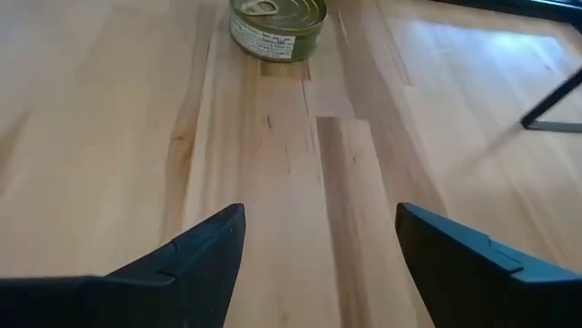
1. Distance from camera to the tin at <276, 25>: does it exceed 32 cm?
no
2. Is the spot at <272, 283> in front of the spot at <492, 96>, as seen from the camera?
yes
3. Please tell me whether the spot at <428, 119> or the spot at <108, 297> is farther from the camera.
the spot at <428, 119>
4. Along the viewing direction, how far away is the spot at <420, 203>?
20.7 cm
5. i need the depth for the spot at <169, 101>
21.7 cm
6. Estimate how far from the lens the spot at <440, 236> is.
7.8 cm
